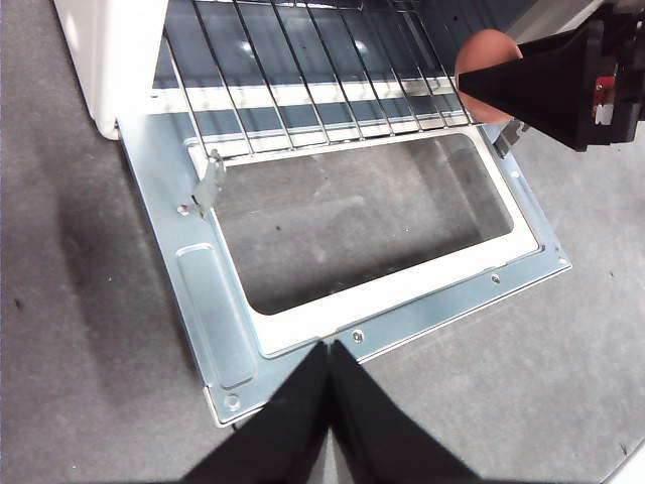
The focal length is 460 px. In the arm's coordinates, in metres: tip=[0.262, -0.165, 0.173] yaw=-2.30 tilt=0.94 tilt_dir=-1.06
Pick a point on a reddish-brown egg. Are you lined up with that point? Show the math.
Reddish-brown egg: pixel (489, 47)
Going straight down, the gripper lands at: (234, 416)
Offset right in the picture ~ 0.120 m
Offset up in the picture ~ 0.213 m
Picture right, in the arm's axes = (cos(yaw), sin(yaw)) = (cos(-2.30), sin(-2.30)) = (-0.666, -0.746)
Picture up, in the arm's axes = (-sin(yaw), cos(yaw)) = (0.746, -0.666)
Move = offset right * picture right + offset up * picture up = 0.120 * (-0.666, -0.746) + 0.213 * (0.746, -0.666) = (0.079, -0.231) m
Target = tip + move = (0.262, -0.165) + (0.079, -0.231) = (0.341, -0.396) m
Distance to move = sqrt(0.079**2 + (-0.231)**2) = 0.244 m
Lined up (within 0.02 m)? 0.244 >= 0.02, so no
